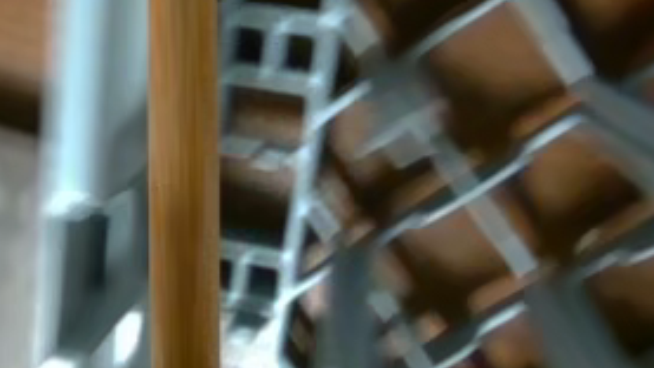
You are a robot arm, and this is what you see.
**Question:** From this vantage point, how far off is the point at (419,69)? Round it.
**Answer:** 21 cm

**Question:** Which is closer to where the photo was taken from, the point at (31,1) or the point at (357,322)?
**Answer:** the point at (357,322)

**Question:** Report the point-to-point distance between the point at (175,258) and the point at (357,322). Round it.
**Answer:** 10 cm

**Question:** Find the depth of the point at (404,317). Round it.
**Answer:** 23 cm

**Question:** camera to the point at (175,258) distance pls
Round it.
**Answer:** 8 cm

**Question:** How far back from the lens is the point at (485,145)? Round it.
**Answer:** 22 cm

**Question:** Estimate how far from the lens the point at (395,189) is. Round it.
**Answer:** 23 cm

**Question:** How far would I have to move to get from the point at (419,69) to the point at (404,317) in a straight line? Round it.
**Answer:** 7 cm

